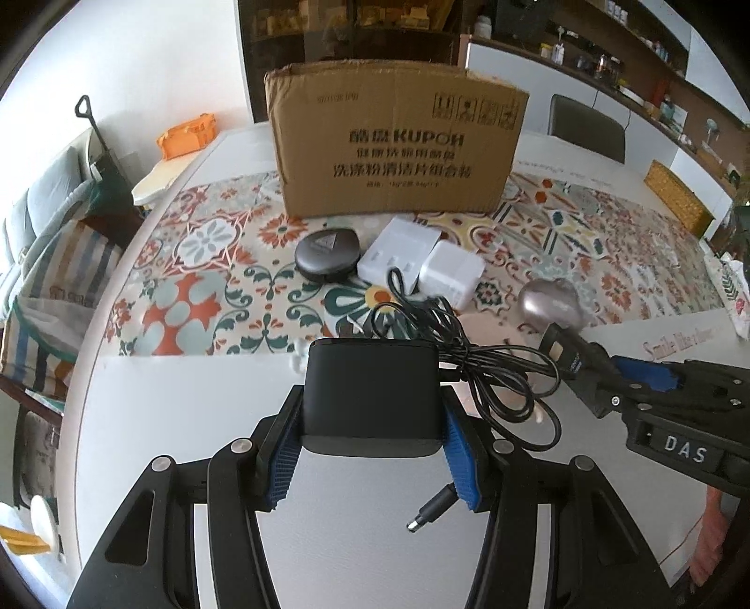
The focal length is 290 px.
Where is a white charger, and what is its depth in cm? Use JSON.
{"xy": [451, 271], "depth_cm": 20.6}
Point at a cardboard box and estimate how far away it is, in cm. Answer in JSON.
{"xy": [368, 136], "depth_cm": 21.1}
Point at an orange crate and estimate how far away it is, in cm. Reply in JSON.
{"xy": [191, 136], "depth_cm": 98.3}
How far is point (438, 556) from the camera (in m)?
0.12
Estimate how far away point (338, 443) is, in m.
0.09
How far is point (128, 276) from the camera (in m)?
0.24
